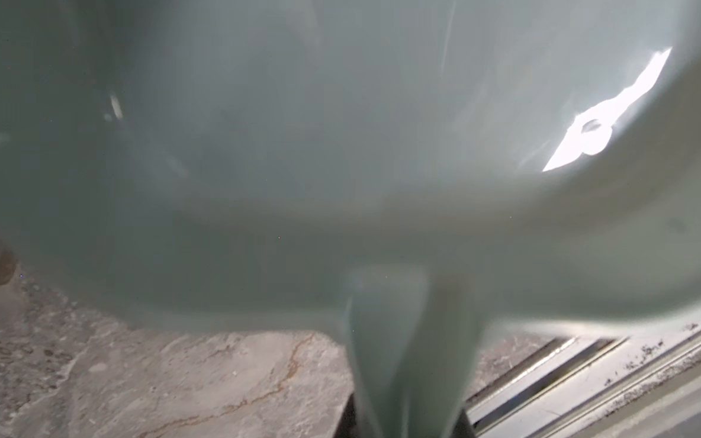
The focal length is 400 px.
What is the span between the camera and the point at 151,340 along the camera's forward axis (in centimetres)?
15.6

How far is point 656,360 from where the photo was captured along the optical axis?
0.501 feet

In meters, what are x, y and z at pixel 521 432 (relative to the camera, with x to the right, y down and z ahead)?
(0.082, 0.095, 0.185)

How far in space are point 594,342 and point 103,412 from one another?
0.20 m

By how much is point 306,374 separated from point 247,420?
4.0 cm

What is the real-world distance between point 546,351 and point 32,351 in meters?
0.19

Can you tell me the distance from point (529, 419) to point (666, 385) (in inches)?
2.43

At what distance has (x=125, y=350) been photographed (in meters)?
0.16

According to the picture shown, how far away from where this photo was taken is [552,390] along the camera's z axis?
166 millimetres

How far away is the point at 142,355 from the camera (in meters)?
0.16

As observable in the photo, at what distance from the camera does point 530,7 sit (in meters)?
0.06

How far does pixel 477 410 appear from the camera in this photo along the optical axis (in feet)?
0.58

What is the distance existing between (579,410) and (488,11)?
180 millimetres

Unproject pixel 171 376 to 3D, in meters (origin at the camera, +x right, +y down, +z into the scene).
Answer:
(-0.066, 0.055, 0.167)

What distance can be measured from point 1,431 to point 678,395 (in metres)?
0.29

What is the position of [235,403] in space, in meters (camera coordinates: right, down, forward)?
(-0.045, 0.070, 0.177)

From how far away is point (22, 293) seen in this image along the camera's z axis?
0.14 metres

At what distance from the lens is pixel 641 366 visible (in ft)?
0.51
